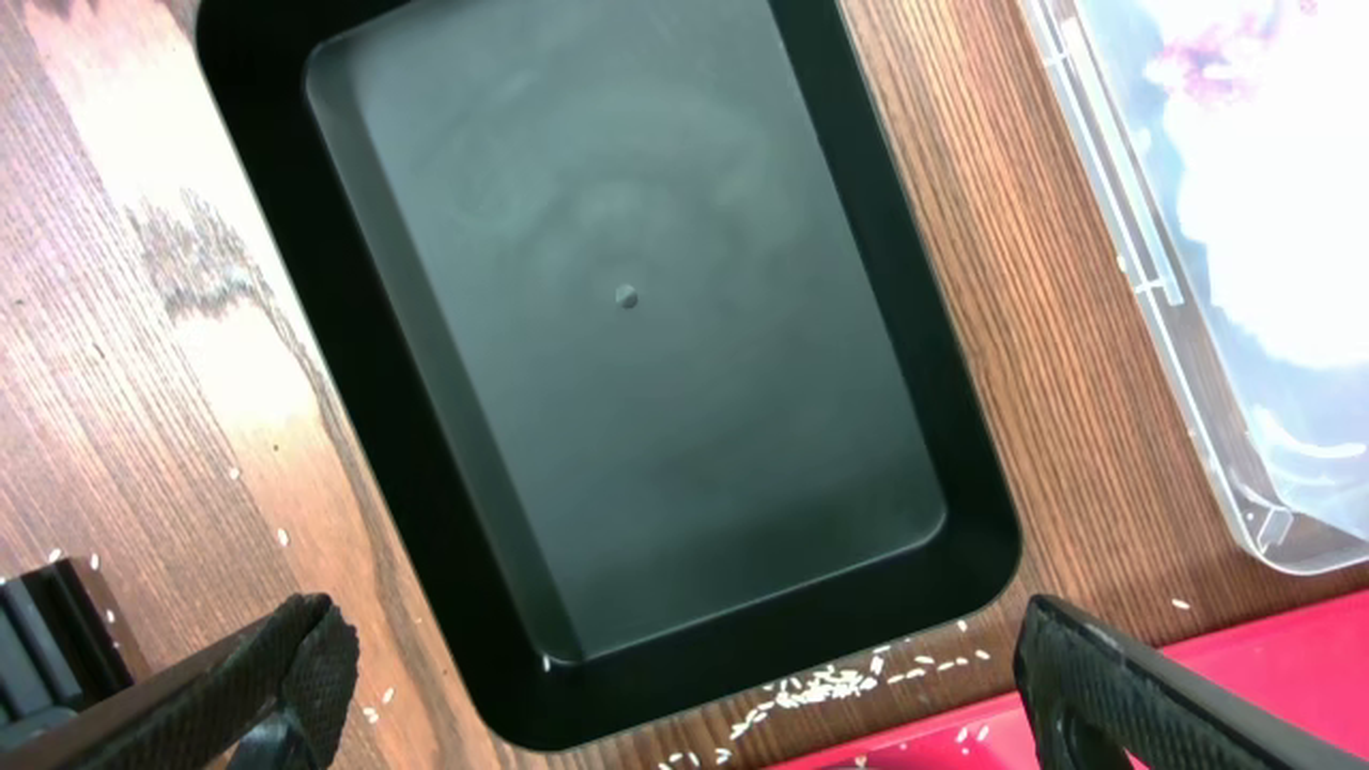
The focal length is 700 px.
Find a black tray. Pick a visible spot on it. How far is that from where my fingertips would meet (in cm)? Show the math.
Where the fingertips would meet: pixel (678, 632), depth ≈ 9.5 cm
Black tray: pixel (578, 185), depth ≈ 25.0 cm
Ahead = object depth - fingertip depth = 25.0 - 9.5 = 15.5 cm
Right of the fingertips ≈ -3.7 cm
Down from the fingertips ≈ -10.6 cm
Straight-line distance = √(ahead² + right² + down²) = √(15.5² + (-3.7)² + (-10.6)²) = 19.1 cm
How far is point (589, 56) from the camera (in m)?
0.24
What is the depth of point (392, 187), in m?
0.25
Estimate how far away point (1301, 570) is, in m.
0.24
